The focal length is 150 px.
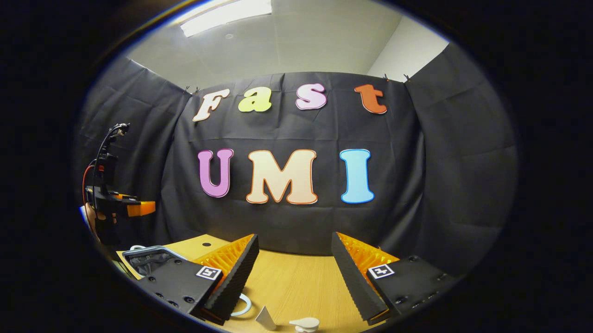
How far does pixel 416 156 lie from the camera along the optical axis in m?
0.688

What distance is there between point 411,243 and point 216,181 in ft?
4.266

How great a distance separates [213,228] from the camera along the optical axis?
776 mm

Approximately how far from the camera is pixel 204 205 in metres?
0.786

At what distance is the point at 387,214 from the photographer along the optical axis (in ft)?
2.175

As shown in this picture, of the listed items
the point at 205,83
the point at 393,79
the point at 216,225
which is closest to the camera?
the point at 216,225

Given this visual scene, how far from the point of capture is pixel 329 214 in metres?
0.693

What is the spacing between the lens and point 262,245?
72.4 cm

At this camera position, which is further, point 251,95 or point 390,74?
point 390,74

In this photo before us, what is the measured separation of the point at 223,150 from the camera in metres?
0.805

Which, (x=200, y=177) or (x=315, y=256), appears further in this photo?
(x=200, y=177)

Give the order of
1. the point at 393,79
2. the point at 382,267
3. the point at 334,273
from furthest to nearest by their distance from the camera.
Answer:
the point at 393,79, the point at 334,273, the point at 382,267

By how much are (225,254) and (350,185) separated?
2.287 ft

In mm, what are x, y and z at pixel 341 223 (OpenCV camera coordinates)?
(224, 301, 678)

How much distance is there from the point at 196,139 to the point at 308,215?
37.33 inches

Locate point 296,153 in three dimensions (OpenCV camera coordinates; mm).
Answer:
(-2, -102, 769)

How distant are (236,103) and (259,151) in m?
0.492

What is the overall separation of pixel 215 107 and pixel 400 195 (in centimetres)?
142.0

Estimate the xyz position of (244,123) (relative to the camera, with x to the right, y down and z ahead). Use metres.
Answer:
(-0.330, -0.338, 0.851)

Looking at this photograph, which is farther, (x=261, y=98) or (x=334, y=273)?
(x=261, y=98)

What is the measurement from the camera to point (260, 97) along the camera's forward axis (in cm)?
88.9

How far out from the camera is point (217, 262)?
0.270ft

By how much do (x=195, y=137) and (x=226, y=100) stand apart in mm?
391
